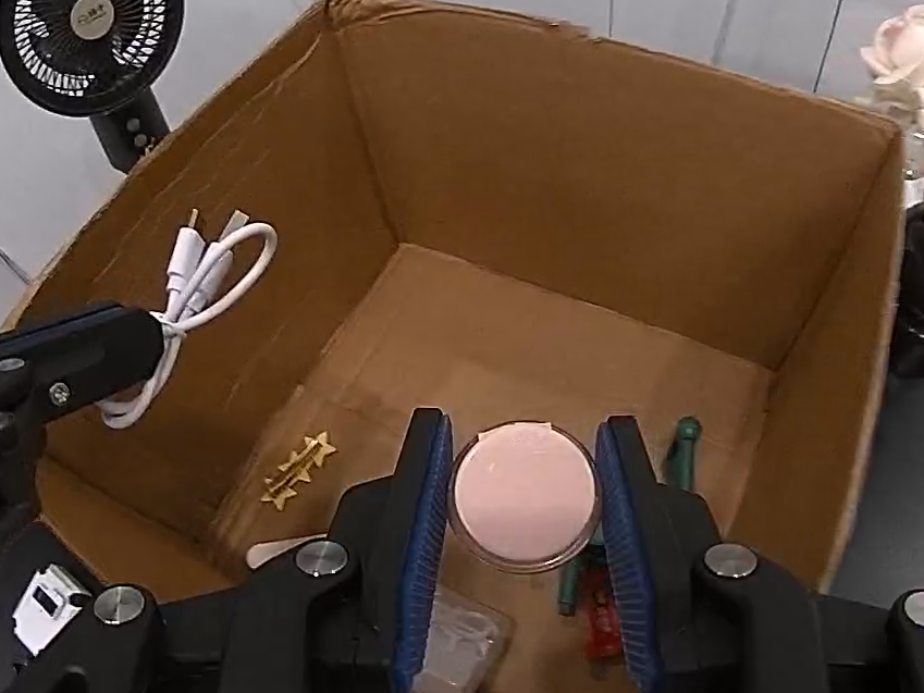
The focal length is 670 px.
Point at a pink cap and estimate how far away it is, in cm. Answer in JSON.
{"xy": [524, 483], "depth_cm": 9.1}
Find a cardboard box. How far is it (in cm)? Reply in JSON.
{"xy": [524, 218], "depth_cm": 40.2}
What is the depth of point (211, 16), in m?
1.393
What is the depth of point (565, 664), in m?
0.310
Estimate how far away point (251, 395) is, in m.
0.384
